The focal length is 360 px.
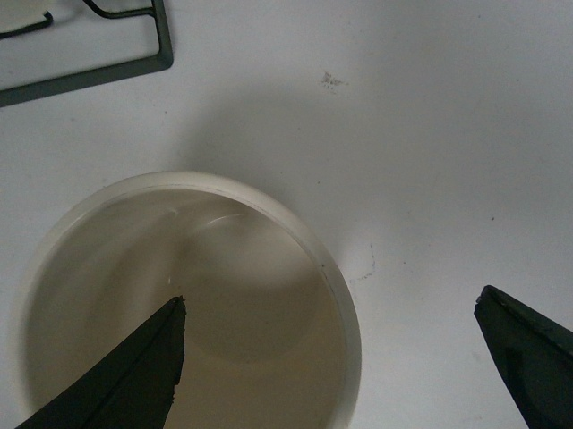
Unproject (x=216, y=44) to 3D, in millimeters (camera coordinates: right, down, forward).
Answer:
(-37, -91, 184)

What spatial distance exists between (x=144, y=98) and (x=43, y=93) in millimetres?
55

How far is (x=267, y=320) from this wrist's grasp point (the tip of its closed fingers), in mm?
84

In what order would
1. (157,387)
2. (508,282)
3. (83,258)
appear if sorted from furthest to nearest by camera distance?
1. (508,282)
2. (83,258)
3. (157,387)

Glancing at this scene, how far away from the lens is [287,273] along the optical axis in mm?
178

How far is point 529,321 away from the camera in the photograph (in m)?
0.081

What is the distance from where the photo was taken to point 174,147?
0.184 metres

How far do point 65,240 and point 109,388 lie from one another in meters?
0.051

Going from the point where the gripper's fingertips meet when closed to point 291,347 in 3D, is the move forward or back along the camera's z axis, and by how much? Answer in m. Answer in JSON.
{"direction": "forward", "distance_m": 0.074}

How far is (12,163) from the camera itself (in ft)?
0.627

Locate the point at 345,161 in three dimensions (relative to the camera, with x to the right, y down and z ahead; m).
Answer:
(0.029, -0.029, 0.177)

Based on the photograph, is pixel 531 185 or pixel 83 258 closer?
pixel 83 258

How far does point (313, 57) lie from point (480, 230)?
0.119m

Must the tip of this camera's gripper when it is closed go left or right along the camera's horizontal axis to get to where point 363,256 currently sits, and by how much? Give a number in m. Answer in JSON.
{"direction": "right", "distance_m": 0.030}

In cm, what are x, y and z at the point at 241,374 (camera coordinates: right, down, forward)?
(-2.2, 7.5, 17.1)

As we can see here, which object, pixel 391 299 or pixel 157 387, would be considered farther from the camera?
pixel 391 299

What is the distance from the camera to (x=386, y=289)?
0.175 metres

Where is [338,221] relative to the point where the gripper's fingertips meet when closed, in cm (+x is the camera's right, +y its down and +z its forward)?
(1.8, -2.1, 7.7)

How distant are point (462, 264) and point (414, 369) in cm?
5.7

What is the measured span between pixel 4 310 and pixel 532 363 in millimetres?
236

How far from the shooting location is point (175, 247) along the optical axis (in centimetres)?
17.6

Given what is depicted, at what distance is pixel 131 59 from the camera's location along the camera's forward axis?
0.182 m

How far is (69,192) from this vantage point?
0.188 metres

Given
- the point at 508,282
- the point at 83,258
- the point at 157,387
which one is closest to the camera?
the point at 157,387

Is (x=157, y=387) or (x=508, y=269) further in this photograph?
(x=508, y=269)

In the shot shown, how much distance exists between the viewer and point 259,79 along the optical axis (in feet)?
0.596

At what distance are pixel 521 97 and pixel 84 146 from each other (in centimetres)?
22.3
